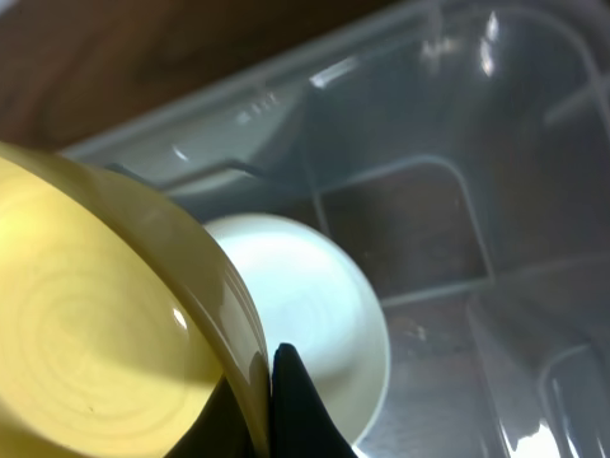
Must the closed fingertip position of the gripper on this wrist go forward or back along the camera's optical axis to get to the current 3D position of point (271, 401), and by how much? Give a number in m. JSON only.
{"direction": "back", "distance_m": 0.025}

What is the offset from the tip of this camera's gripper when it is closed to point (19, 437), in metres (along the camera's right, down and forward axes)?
(-0.082, 0.033, 0.030)

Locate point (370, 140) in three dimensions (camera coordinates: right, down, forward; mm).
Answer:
(35, -48, 229)

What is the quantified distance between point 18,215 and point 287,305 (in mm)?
148

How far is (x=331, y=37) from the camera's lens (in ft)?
0.765

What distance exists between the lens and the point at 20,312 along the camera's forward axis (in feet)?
0.385

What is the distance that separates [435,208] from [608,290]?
8.4cm

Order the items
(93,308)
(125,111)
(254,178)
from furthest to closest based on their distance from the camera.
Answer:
1. (125,111)
2. (254,178)
3. (93,308)

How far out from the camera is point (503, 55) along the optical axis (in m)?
0.214

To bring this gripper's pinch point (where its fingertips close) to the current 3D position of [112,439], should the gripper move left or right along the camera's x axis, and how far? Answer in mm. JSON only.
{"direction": "left", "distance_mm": 52}

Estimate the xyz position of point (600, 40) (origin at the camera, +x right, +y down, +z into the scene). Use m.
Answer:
(0.136, -0.088, 0.205)

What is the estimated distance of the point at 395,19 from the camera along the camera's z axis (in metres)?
0.225

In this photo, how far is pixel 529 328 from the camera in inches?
8.38

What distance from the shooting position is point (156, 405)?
0.123 metres

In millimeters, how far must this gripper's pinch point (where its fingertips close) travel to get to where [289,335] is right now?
140

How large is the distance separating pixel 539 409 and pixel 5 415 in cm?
23.0

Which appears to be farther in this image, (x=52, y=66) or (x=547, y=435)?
(x=52, y=66)

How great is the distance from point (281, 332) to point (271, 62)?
0.156m

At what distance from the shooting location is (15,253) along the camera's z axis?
11.4cm

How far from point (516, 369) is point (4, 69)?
39.1 centimetres

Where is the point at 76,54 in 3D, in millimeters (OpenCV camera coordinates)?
(-161, -124, 274)

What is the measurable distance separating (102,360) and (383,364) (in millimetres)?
147

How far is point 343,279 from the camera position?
0.224 metres

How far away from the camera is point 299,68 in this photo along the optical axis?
0.779ft

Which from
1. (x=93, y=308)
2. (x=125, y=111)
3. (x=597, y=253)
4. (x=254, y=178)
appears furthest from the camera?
(x=125, y=111)
